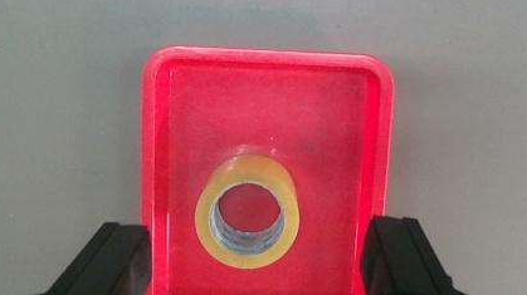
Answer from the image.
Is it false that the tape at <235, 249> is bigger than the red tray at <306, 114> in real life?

Yes

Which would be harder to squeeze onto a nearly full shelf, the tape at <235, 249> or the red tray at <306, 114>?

The red tray

